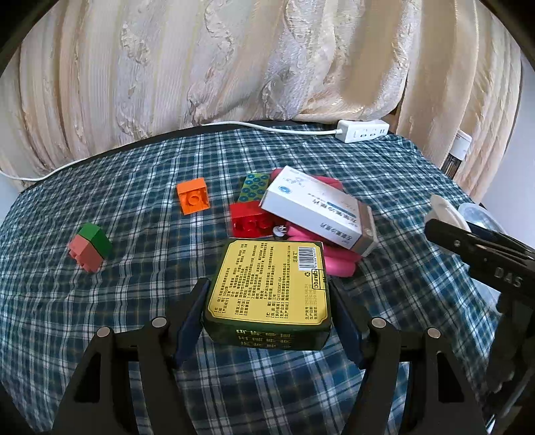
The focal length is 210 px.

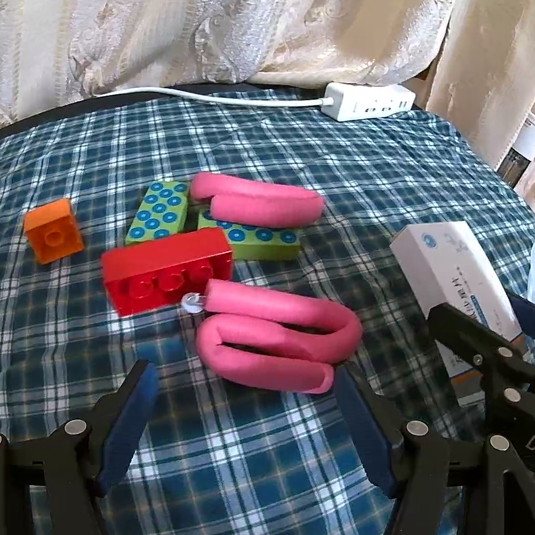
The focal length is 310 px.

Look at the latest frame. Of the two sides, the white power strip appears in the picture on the right.
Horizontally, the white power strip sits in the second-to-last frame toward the right.
